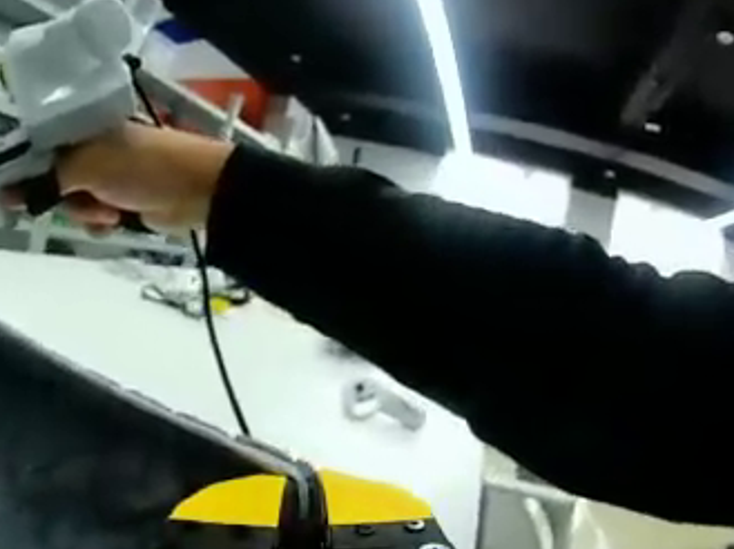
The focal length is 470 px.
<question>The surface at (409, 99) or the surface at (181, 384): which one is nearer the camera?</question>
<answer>Looks like the surface at (181, 384).</answer>
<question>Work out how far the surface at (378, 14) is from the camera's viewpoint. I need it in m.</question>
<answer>Approximately 3.19 m.</answer>
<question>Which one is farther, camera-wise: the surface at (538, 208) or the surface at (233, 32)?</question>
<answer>The surface at (538, 208), I'd say.</answer>
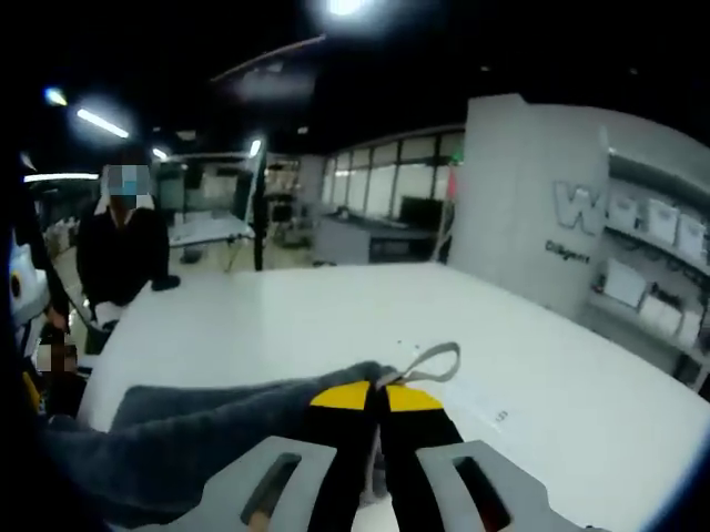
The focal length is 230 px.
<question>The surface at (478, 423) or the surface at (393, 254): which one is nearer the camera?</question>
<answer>Looks like the surface at (478, 423).</answer>
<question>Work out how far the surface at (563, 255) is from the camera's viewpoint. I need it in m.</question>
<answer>Approximately 1.69 m.</answer>
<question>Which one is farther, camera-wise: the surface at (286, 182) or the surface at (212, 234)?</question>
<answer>The surface at (286, 182), I'd say.</answer>
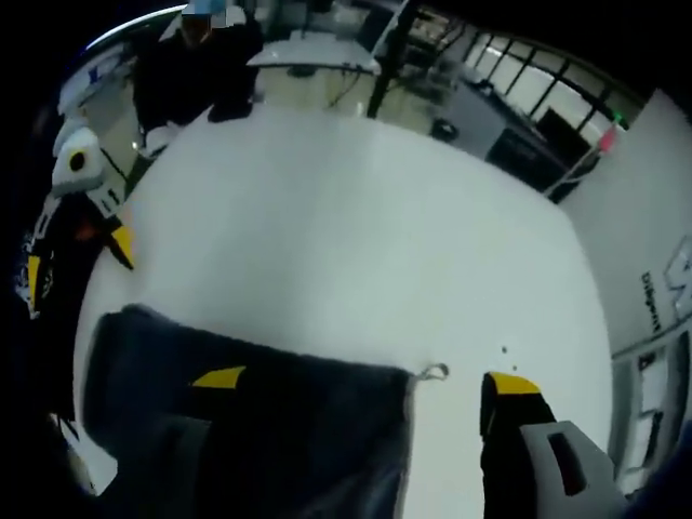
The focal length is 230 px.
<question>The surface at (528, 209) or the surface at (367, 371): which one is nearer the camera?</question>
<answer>Looks like the surface at (367, 371).</answer>
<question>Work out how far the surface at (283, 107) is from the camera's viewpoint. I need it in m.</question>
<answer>Approximately 0.39 m.</answer>
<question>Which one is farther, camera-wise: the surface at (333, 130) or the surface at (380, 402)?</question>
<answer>The surface at (333, 130), I'd say.</answer>
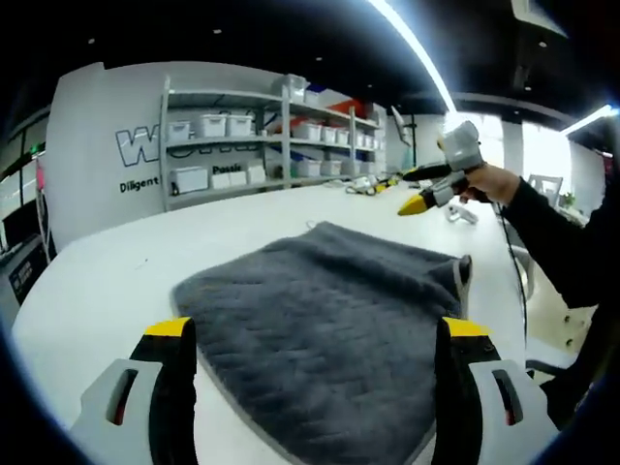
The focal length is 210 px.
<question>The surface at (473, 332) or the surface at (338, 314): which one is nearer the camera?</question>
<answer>Looks like the surface at (473, 332).</answer>
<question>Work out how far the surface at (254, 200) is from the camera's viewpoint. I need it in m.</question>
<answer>Approximately 0.95 m.</answer>
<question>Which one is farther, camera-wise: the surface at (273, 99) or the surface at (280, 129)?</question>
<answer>The surface at (280, 129), I'd say.</answer>
